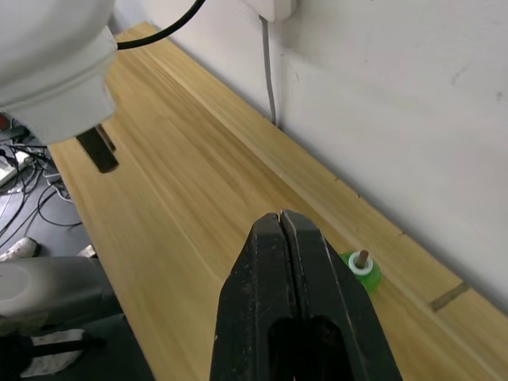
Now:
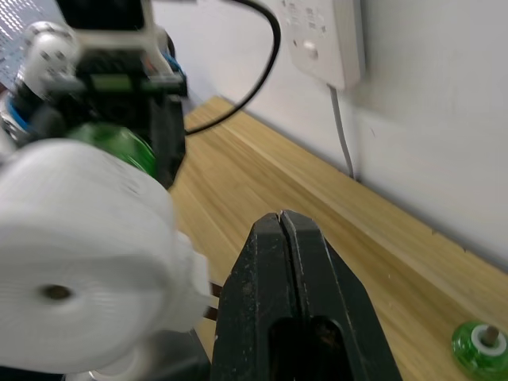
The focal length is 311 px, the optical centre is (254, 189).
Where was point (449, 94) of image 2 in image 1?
[365, 41]
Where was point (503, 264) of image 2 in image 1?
[385, 209]
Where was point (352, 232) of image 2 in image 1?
[266, 174]
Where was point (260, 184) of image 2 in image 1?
[183, 120]
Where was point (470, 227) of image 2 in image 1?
[366, 175]
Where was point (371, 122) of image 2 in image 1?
[296, 66]
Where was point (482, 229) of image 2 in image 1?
[375, 177]
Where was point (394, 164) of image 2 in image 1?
[312, 112]
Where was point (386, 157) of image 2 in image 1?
[306, 104]
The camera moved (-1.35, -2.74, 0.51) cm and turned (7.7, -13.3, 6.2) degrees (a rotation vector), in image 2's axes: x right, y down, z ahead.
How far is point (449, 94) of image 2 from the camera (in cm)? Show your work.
Match in image 1: (365, 41)
Lens distortion: small
With the camera's turn undone = (365, 41) rotated by (-7.7, 13.3, -6.2) degrees = (429, 61)
Shift in y = 61 - 94 = -33 px
Pixels from centre = 61 - 189 = -128 px
Depth = (focal length × move down - pixels from centre × move ahead) / shift = (311 × (-2.74) - (-128) × 0.51) / (-33) = (-852.14 - (-65.28)) / (-33) = -786.86 / (-33) = 23.8 cm
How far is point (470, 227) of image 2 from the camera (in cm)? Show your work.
Match in image 1: (366, 175)
Lens distortion: small
With the camera's turn undone = (366, 175) rotated by (-7.7, 13.3, -6.2) degrees = (457, 200)
Shift in y = 200 - 227 = -27 px
Pixels from centre = 200 - 189 = 11 px
Depth = (focal length × move down - pixels from centre × move ahead) / shift = (311 × (-2.74) - 11 × 0.51) / (-27) = (-852.14 - 5.61) / (-27) = -857.75 / (-27) = 31.8 cm
